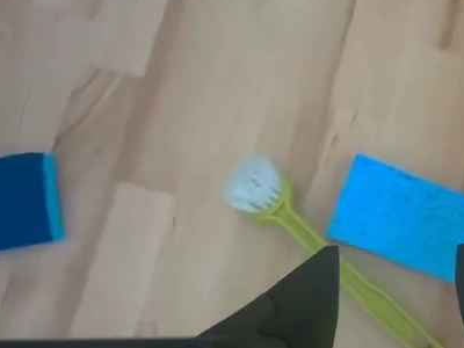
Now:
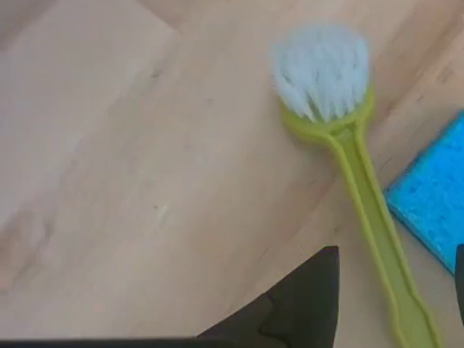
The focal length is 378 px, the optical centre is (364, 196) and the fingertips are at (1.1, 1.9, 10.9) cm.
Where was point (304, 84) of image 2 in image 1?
[244, 197]
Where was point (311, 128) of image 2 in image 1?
[260, 216]
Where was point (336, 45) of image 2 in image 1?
[253, 168]
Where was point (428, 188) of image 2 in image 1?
[347, 217]
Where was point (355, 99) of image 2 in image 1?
[276, 190]
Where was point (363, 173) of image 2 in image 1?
[302, 228]
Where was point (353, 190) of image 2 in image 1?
[298, 240]
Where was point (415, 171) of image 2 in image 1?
[335, 211]
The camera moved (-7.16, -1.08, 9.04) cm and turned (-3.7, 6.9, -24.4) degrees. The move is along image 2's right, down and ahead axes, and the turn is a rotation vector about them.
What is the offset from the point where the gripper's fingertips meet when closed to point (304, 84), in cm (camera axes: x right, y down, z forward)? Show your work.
Match in image 1: (244, 197)
Lens distortion: small
Without the rotation = (244, 197) rotated by (3.7, -6.9, 24.4) degrees = (208, 111)
Disparity in x = 208 - 304 = -96 px
Pixels from centre = 208 - 364 = -156 px
Depth = (focal length * move right - pixels from centre * move ahead) / disparity = (378 * (-7.16) - (-156) * 9.04) / (-96) = (-2706.48 - (-1410.24)) / (-96) = -1296.24 / (-96) = 13.5 cm
Right of the camera = (x - centre x) * depth / focal length = (304 - 364) * 13.5 / 378 = -2.1 cm
Down from the camera = (y - centre y) * depth / focal length = (84 - 196) * 13.5 / 378 = -4.0 cm
Offset = (right, down, depth) - fingertips = (-2.1, -4.0, 13.5) - (1.1, 1.9, 10.9) = (-3.2, -5.9, 2.6) cm
Is that point where the fingertips would close? no
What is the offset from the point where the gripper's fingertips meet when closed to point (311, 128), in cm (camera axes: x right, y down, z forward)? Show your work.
Match in image 1: (260, 216)
Lens distortion: small
Without the rotation = (260, 216) rotated by (3.7, -6.9, 24.4) degrees = (216, 136)
Disparity in x = 216 - 311 = -95 px
Pixels from centre = 216 - 364 = -148 px
Depth = (focal length * move right - pixels from centre * move ahead) / disparity = (378 * (-7.16) - (-148) * 9.04) / (-95) = (-2706.48 - (-1337.92)) / (-95) = -1368.56 / (-95) = 14.4 cm
Right of the camera = (x - centre x) * depth / focal length = (311 - 364) * 14.4 / 378 = -2.0 cm
Down from the camera = (y - centre y) * depth / focal length = (128 - 196) * 14.4 / 378 = -2.6 cm
Offset = (right, down, depth) - fingertips = (-2.0, -2.6, 14.4) - (1.1, 1.9, 10.9) = (-3.1, -4.5, 3.5) cm
Is that point where the fingertips would close? no
